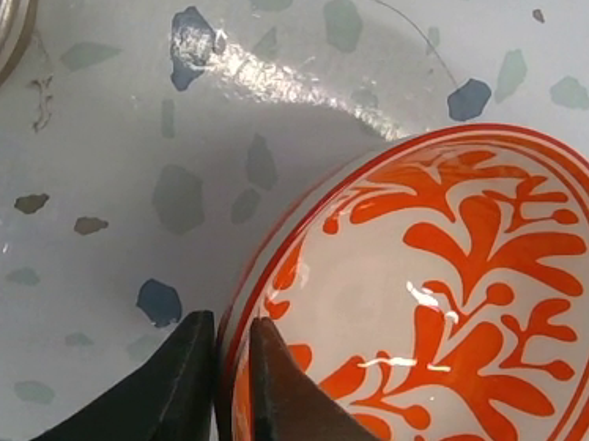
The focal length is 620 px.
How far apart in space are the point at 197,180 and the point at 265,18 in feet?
0.161

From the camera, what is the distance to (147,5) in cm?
16.1

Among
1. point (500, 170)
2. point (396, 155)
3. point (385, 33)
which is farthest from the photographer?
point (385, 33)

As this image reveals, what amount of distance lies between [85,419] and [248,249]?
103mm

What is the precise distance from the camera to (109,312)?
0.175 metres

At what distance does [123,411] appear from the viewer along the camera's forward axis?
0.285ft

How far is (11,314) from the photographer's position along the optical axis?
0.545 feet

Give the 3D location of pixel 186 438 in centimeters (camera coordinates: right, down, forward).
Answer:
(-1.7, 3.5, 9.7)

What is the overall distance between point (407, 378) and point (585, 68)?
118 millimetres

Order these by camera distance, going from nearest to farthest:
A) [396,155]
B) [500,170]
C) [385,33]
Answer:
[396,155] < [500,170] < [385,33]

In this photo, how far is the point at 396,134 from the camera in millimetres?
191

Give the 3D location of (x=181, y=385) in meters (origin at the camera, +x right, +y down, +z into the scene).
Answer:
(-0.018, 0.027, 0.099)

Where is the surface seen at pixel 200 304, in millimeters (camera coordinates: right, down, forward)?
(-28, 25, 183)

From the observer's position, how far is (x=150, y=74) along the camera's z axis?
165 millimetres

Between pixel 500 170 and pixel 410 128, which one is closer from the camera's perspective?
pixel 500 170

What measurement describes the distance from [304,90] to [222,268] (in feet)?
0.188

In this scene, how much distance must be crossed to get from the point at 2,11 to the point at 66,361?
0.392 feet

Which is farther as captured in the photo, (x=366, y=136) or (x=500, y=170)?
(x=366, y=136)

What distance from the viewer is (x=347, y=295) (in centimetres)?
18.2

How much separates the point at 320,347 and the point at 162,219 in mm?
59

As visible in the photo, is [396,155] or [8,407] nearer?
[396,155]

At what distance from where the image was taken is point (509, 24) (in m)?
0.195

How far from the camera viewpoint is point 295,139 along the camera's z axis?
7.13 inches
